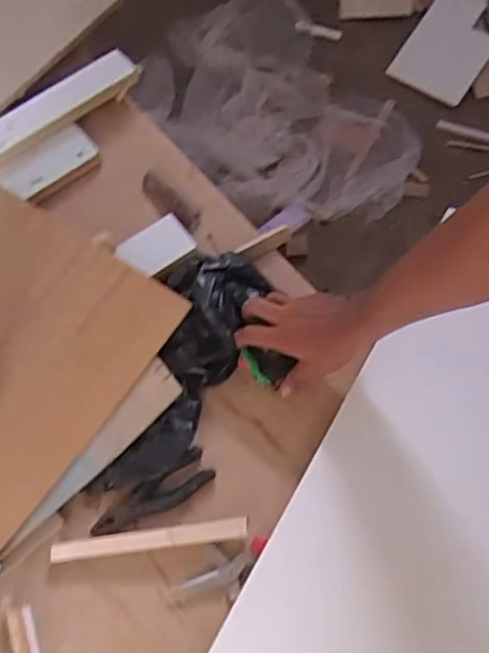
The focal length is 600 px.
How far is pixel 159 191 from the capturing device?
0.847m

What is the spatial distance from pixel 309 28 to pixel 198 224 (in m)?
1.388

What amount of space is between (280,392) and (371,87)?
1.398m

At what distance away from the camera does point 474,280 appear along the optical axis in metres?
0.522

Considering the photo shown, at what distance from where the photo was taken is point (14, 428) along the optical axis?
2.316 feet

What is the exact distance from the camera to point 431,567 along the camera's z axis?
2.022ft

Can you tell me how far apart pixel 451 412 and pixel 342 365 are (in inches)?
5.69

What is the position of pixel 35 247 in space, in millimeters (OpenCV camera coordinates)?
(-254, -92, 774)

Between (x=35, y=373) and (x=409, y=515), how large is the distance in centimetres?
46.0

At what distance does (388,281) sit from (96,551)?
42.5cm

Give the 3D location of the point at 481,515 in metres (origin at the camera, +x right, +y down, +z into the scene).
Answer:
(0.267, 0.213, 0.638)

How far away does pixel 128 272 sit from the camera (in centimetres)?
77.6

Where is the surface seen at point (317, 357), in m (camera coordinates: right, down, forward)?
(0.085, 0.038, 0.677)

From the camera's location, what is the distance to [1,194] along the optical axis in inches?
31.75

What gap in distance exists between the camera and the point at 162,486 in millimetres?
678

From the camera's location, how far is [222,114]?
1.857 m

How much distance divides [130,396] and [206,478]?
0.130 metres

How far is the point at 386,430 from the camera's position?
0.676 m
